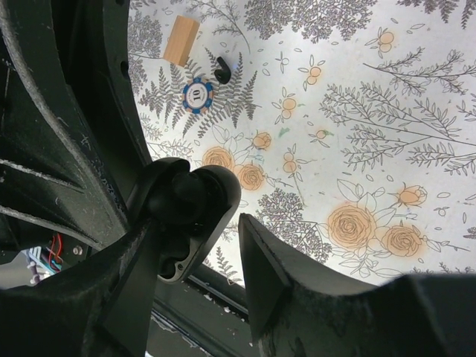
Aligning the TCP with the tan wooden block @ x=185, y=25 requires a shift to the left.
In the pointing direction, the distance still to close between the jaws and the tan wooden block @ x=185, y=25 is eleven inches.
